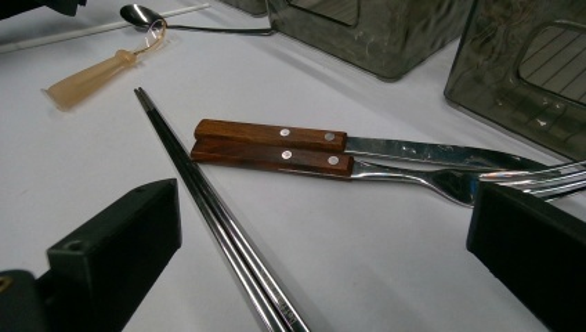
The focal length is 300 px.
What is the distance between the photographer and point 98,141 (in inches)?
8.55

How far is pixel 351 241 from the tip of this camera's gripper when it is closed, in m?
0.046

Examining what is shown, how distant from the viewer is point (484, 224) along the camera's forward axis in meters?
0.081

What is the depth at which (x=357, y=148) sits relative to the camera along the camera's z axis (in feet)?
0.569

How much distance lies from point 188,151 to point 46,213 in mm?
90

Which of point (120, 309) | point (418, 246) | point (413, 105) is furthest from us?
point (413, 105)

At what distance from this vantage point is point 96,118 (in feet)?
0.776

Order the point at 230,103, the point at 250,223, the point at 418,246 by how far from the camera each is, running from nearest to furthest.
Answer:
the point at 418,246 → the point at 250,223 → the point at 230,103

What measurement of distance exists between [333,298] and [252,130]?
10.7cm

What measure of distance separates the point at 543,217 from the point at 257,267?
0.358 feet

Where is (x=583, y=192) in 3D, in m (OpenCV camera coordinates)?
(0.137, 0.013, 0.141)

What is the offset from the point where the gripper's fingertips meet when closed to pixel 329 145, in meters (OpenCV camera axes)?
(0.012, -0.018, 0.060)

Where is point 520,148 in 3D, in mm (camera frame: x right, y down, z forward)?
(125, -9, 163)

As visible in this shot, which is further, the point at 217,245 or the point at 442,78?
the point at 442,78

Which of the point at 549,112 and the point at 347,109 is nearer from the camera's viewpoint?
the point at 549,112

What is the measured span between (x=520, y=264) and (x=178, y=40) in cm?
32.7

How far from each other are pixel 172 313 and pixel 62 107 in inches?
8.43

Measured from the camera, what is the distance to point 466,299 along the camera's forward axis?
0.391 feet

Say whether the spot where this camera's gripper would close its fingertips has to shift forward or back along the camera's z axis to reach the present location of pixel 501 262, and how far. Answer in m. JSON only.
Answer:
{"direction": "back", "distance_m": 0.036}

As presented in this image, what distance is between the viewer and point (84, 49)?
325mm

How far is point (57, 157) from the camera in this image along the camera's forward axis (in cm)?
21.2

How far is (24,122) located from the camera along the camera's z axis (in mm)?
246

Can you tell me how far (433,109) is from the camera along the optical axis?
191 millimetres

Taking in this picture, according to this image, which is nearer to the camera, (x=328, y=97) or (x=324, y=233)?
(x=324, y=233)

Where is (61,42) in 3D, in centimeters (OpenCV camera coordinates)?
(-26.6, -14.3, 34.4)

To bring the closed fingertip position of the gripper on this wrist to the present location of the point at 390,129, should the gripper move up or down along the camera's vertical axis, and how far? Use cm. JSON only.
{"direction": "up", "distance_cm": 2.9}

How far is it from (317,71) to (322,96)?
32 mm
